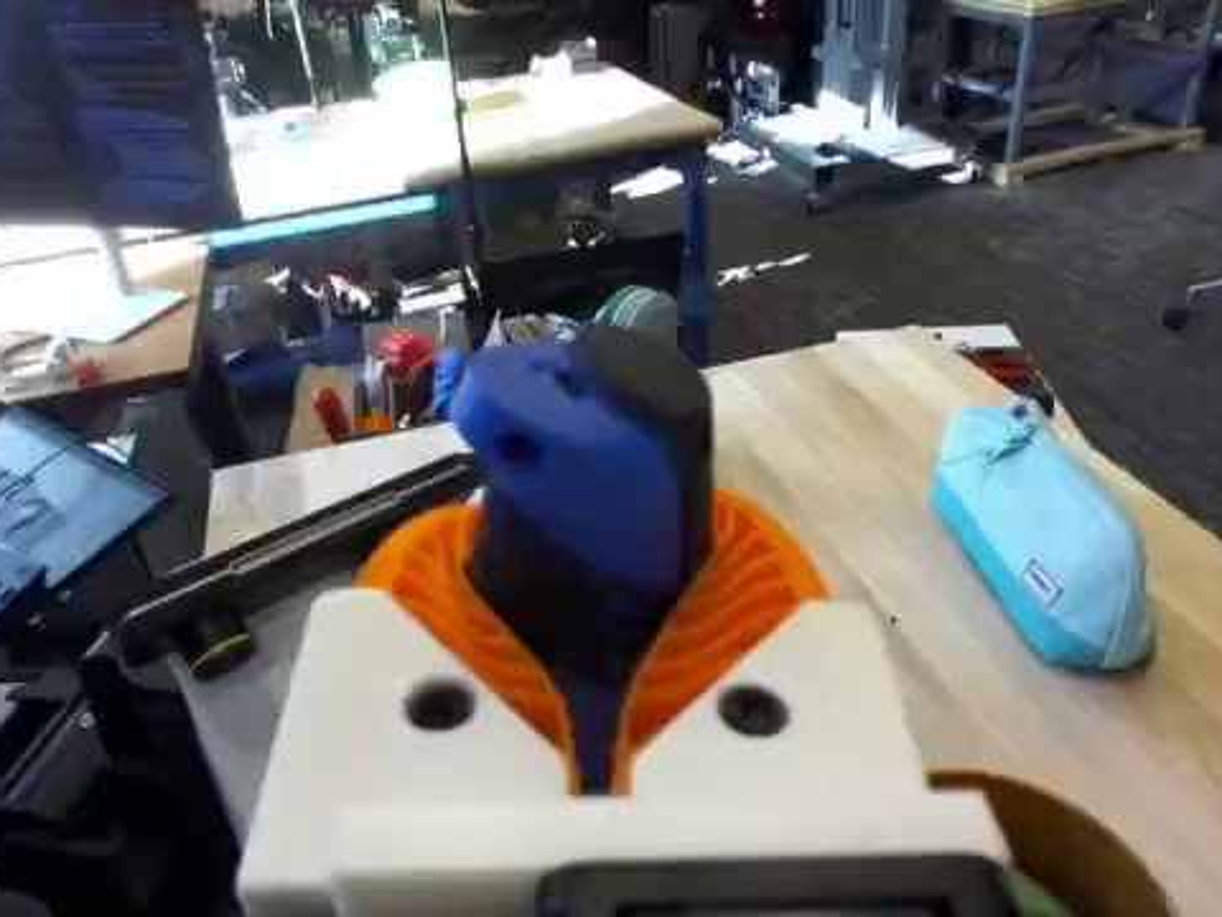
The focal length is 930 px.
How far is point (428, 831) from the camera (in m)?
0.095
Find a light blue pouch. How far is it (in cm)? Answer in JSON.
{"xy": [1047, 541], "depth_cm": 62.5}
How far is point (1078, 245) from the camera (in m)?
3.094
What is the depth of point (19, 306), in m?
1.693
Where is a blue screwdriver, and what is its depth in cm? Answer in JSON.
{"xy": [581, 472], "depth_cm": 13.9}
